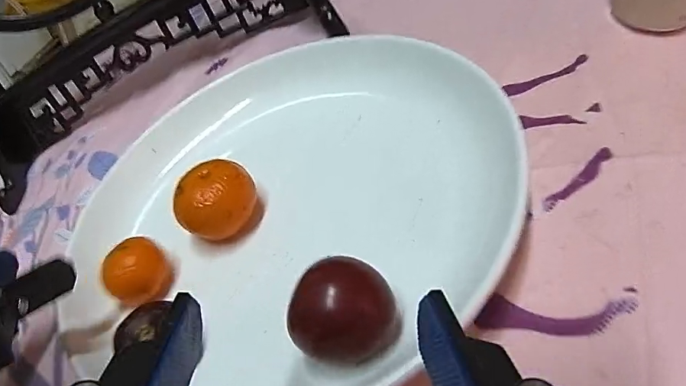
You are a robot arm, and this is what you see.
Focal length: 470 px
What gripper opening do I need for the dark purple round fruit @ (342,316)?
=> 3.9 centimetres
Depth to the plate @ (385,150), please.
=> 25.3 centimetres
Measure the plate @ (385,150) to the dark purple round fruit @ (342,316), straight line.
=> 11.8 centimetres
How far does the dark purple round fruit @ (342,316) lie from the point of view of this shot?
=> 15.8 centimetres
